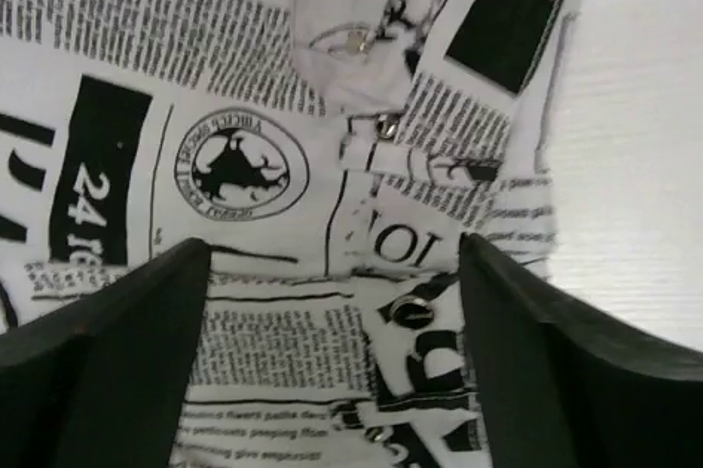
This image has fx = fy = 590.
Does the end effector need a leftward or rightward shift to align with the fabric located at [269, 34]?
left
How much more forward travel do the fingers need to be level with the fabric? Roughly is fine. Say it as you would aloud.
ten centimetres
